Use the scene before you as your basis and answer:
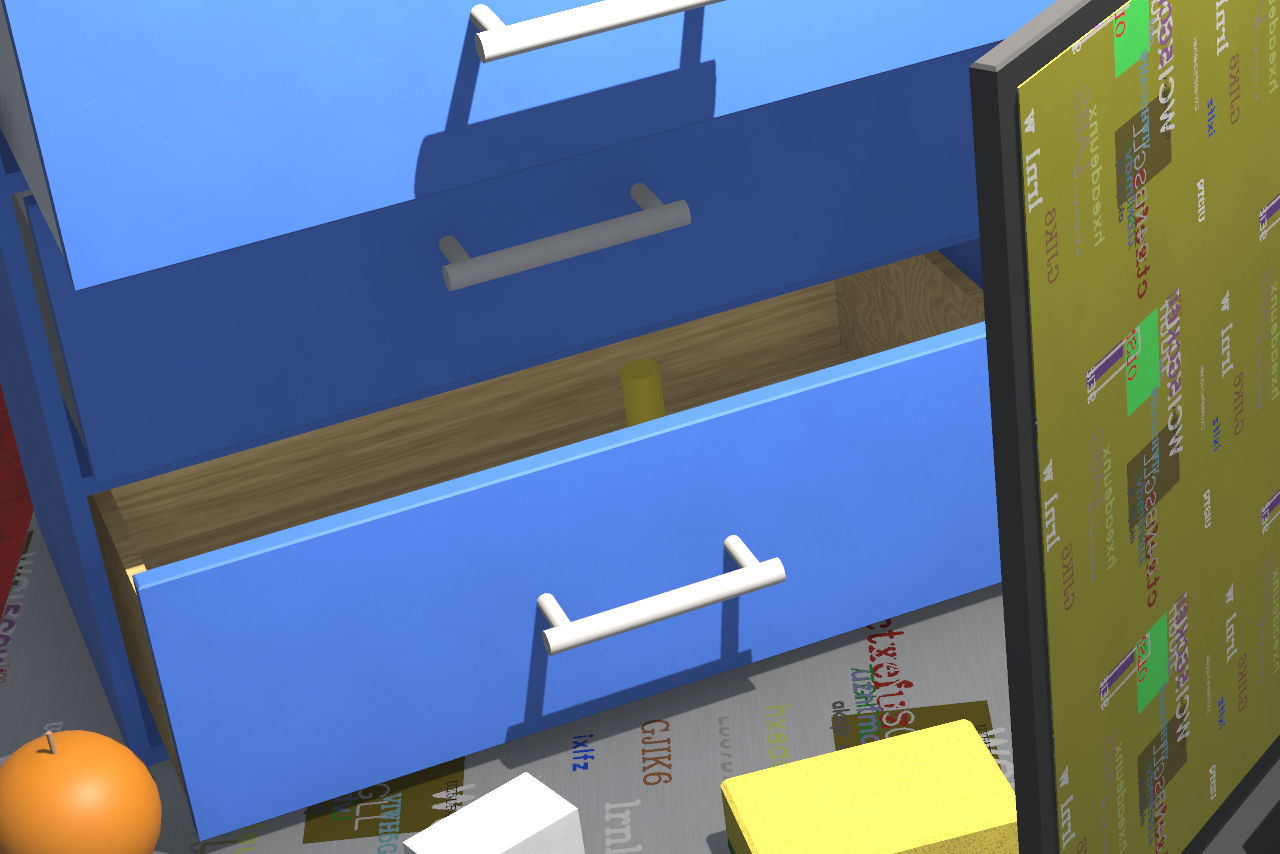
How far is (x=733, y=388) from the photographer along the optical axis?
1.50 metres

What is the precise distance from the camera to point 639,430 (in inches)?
48.21

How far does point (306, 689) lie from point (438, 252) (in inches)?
7.55

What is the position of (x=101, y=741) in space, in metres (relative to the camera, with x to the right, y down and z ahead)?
(-0.225, 0.131, 1.209)

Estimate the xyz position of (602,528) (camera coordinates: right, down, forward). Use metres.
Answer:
(-0.016, 0.043, 1.233)

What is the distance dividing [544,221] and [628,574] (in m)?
0.16

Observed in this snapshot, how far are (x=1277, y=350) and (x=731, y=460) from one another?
15.20 inches

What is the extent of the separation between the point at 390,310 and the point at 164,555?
0.27 m

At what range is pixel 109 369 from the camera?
3.909 ft

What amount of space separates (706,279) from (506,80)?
0.23 m

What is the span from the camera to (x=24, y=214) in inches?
47.29

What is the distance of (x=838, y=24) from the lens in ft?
3.66

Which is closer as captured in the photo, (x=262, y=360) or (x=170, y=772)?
(x=262, y=360)

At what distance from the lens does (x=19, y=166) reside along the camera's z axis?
115.5 cm

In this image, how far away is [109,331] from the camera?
1184 millimetres

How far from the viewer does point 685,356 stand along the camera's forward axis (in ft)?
4.92

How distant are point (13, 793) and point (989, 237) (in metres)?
0.60

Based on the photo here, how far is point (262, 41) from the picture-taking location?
103.4 cm

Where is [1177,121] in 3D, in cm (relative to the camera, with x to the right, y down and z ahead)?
(14.8, -8.4, 79.8)
